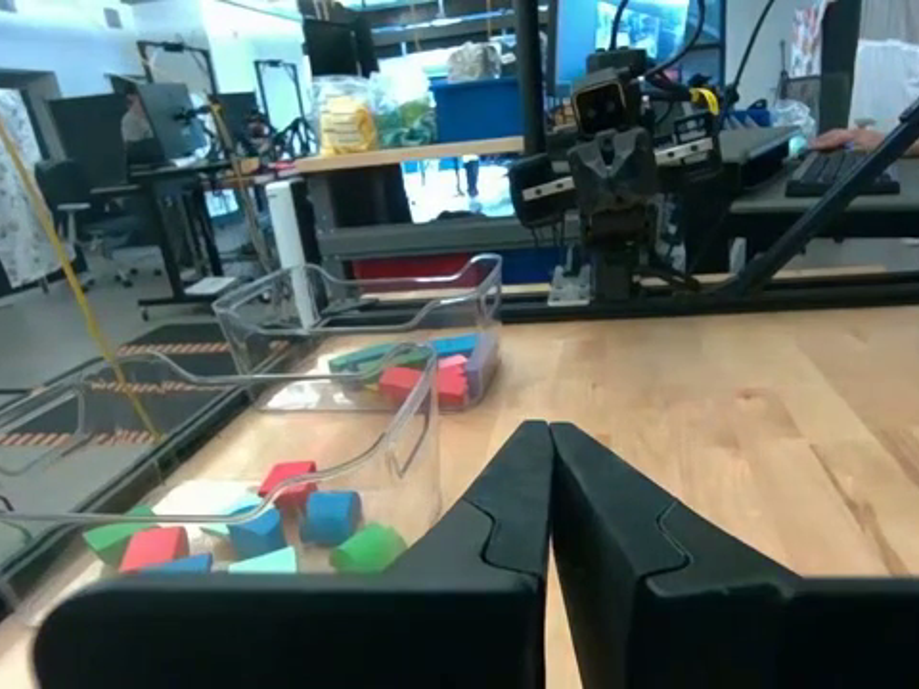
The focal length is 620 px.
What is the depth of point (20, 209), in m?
5.257
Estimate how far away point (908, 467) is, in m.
0.395
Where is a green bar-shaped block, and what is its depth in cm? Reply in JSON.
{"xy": [110, 536], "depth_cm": 36.5}
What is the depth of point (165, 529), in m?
0.337
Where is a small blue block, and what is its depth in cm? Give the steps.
Pixel: (336, 506)
Edge pixels: (307, 519), (360, 519)
Apparent size = 360 - 307 = 53 px
True size: about 2.7 cm
Distance = focal length * true size / apparent size = 620 * 2.7 / 53 = 31.6 cm
